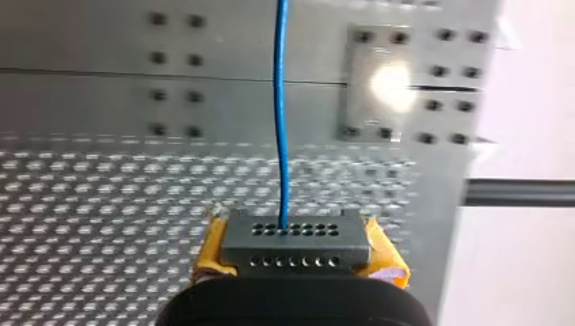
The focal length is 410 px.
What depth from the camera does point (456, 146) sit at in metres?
0.380

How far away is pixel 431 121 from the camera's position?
372mm

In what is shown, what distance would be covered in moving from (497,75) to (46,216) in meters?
0.439

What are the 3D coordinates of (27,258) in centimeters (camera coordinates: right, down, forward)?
(-24.3, 7.8, 38.1)

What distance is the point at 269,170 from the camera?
14.74 inches

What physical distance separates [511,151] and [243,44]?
292 mm

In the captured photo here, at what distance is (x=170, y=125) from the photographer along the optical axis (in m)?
0.357

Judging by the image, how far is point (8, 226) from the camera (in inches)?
14.62

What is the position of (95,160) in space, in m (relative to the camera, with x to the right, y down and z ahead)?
(-0.170, -0.012, 0.361)

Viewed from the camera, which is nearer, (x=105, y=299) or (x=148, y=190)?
(x=148, y=190)

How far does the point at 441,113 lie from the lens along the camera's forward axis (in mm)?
370

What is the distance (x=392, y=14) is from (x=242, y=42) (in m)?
0.129

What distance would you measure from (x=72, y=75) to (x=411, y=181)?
312 mm

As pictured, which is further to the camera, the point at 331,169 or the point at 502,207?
the point at 502,207

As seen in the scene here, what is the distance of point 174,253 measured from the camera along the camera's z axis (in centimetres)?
39.0

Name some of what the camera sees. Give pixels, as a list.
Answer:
- cable (282, 102)
- connector (296, 238)

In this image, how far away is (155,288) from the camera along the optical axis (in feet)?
1.305
